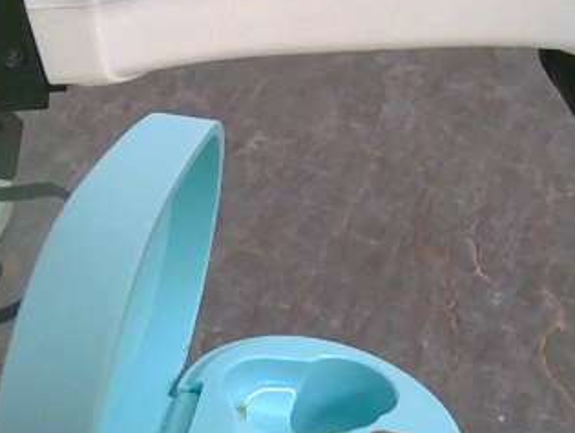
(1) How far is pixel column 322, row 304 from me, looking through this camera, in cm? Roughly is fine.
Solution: It's roughly 45 cm from the lens.
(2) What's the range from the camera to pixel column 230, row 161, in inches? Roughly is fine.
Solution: Estimated at 21 in.
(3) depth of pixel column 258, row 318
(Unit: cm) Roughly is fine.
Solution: Close to 44 cm.
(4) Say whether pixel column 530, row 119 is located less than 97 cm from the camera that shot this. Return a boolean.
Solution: True
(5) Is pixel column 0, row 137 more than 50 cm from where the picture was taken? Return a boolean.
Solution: False
